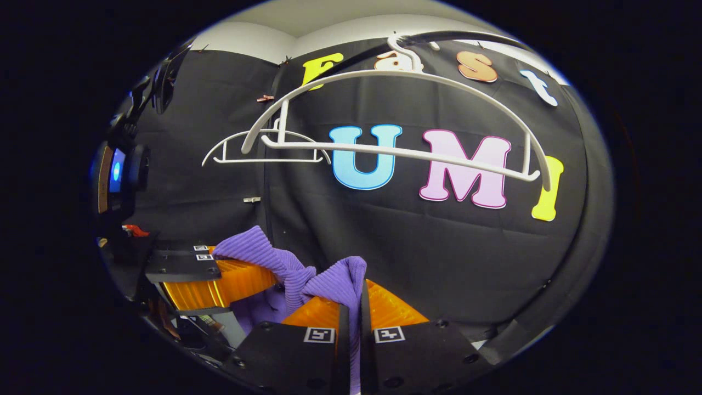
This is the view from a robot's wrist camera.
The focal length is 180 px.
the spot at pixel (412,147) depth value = 62 centimetres.
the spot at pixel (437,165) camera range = 60 centimetres.
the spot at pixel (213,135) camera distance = 67 centimetres.
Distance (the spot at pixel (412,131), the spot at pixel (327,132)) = 39 centimetres.
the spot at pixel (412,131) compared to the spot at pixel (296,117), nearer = The spot at pixel (412,131).
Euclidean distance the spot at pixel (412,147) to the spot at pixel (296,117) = 62 centimetres.
